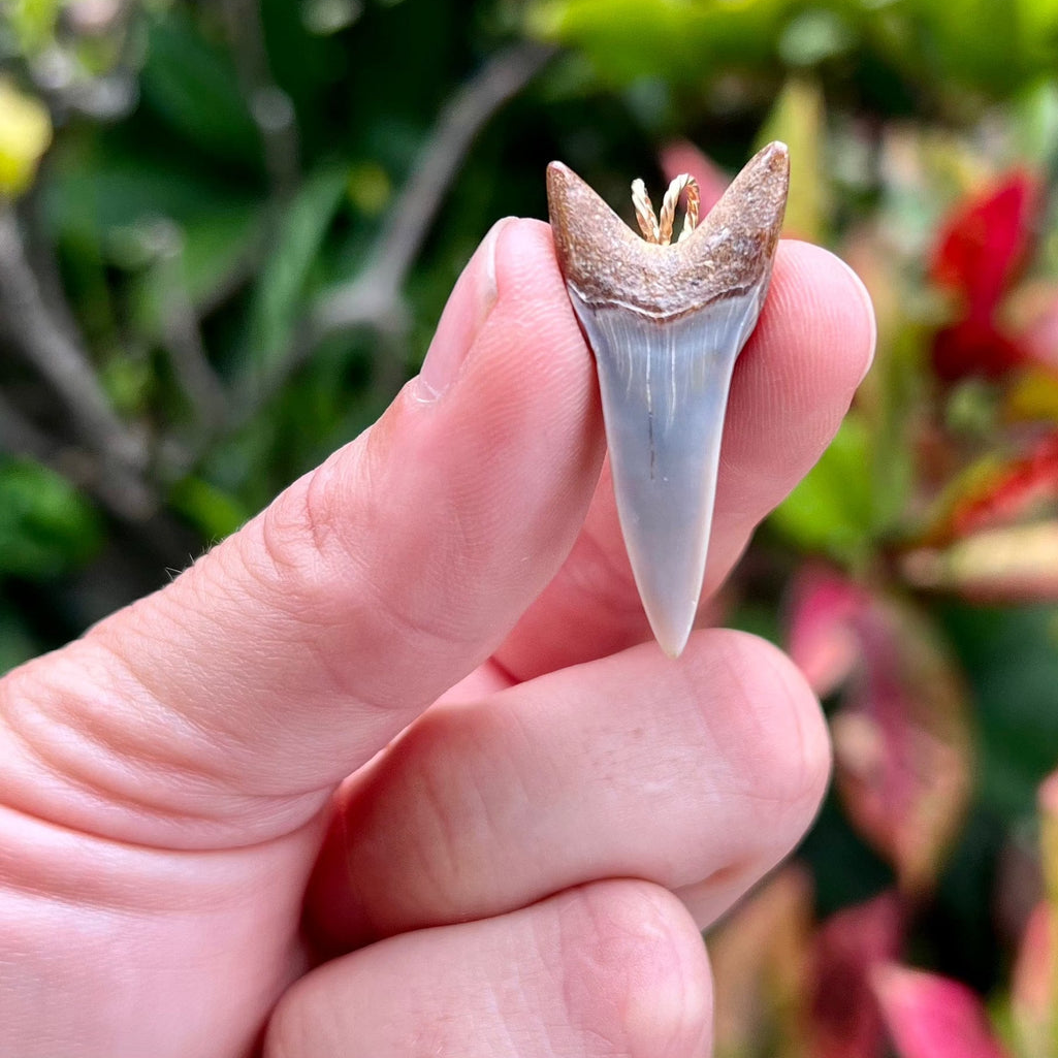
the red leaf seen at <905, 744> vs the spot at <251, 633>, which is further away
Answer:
The red leaf seen at <905, 744>.
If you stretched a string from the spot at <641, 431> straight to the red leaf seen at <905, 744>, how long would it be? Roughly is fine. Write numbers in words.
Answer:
Eleven centimetres.
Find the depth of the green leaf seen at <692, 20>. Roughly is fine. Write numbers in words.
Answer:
Thirty centimetres.
